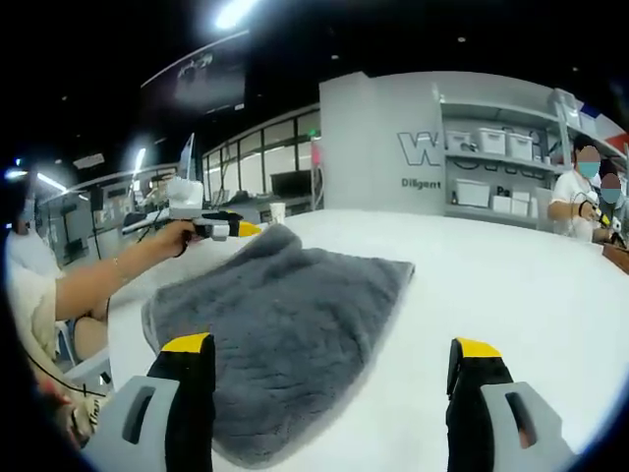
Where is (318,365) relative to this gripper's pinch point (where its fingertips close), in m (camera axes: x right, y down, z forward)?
(-0.017, 0.050, 0.033)

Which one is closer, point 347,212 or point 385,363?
point 385,363

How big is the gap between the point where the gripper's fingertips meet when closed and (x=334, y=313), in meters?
0.113

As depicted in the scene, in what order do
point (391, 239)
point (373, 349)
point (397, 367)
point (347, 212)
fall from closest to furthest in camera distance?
point (397, 367), point (373, 349), point (391, 239), point (347, 212)

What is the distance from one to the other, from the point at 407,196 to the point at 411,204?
11.5 centimetres

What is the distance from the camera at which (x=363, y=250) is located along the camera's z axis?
0.477 m

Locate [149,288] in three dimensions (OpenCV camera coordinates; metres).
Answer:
(-0.348, 0.086, 0.294)

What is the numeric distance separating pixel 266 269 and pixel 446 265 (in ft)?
1.130

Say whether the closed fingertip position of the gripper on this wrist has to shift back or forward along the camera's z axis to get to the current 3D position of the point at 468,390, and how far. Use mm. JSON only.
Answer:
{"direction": "back", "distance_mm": 69}

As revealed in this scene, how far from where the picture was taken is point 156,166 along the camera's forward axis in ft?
13.156

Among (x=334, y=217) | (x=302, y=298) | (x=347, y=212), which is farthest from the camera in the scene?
(x=347, y=212)

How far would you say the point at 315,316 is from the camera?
0.765 feet

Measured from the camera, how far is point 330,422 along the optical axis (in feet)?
0.350

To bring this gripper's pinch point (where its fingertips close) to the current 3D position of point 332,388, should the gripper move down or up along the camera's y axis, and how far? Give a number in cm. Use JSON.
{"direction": "down", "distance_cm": 5.8}

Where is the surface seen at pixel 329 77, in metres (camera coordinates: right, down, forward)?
(0.062, -2.565, 2.395)

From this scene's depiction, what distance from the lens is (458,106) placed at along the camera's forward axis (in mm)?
1438

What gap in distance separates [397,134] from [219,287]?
2.770m

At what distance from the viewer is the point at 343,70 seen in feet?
7.123

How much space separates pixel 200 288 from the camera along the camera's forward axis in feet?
0.983

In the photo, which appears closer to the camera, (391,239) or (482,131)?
(391,239)

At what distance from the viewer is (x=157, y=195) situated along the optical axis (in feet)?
10.901

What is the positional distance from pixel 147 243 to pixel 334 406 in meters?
0.376

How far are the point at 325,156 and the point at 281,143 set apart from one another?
1.657 m

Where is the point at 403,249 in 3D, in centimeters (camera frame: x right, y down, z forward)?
(18.5, 0.9, 47.1)

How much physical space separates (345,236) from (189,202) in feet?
1.419

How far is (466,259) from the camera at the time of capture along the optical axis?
382mm

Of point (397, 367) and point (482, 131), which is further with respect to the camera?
point (482, 131)
